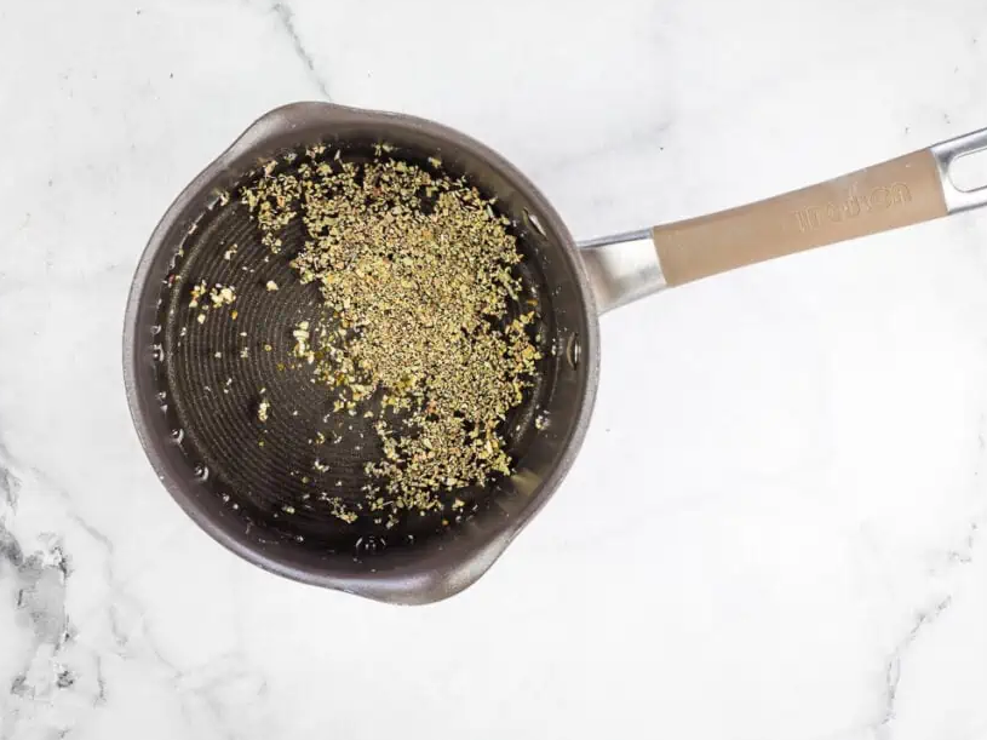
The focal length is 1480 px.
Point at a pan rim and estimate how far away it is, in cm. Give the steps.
Pixel: (361, 578)
Edges: (260, 116), (447, 596)
Size in the image = sqrt((447 - 260)^2 + (596 - 116)^2) = 515 px
True size ≈ 18.9 cm
Depth = focal length * true size / size in the image = 1480 * 18.9 / 515 = 54.3 cm
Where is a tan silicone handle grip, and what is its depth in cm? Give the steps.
Pixel: (802, 218)
Edges: (661, 258), (939, 181)
Size in the image = sqrt((939 - 661)^2 + (258 - 181)^2) = 288 px
True size ≈ 10.9 cm
Depth = focal length * true size / size in the image = 1480 * 10.9 / 288 = 56.0 cm
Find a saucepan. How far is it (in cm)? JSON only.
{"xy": [558, 282], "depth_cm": 58.6}
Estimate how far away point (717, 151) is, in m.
0.640
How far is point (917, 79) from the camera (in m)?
0.648
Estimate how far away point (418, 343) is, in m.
0.618
